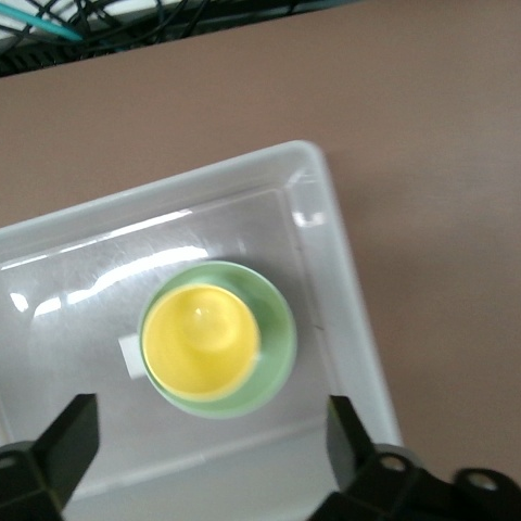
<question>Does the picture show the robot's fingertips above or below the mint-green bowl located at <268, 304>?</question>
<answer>In the picture, the robot's fingertips are below the mint-green bowl located at <268, 304>.</answer>
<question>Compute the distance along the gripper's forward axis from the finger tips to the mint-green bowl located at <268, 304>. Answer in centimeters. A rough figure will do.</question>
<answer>Estimated 16 centimeters.</answer>
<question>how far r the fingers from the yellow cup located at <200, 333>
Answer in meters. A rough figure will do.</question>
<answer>roughly 0.14 meters</answer>
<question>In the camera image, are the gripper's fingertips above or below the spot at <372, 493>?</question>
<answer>In the camera image, the gripper's fingertips are above the spot at <372, 493>.</answer>
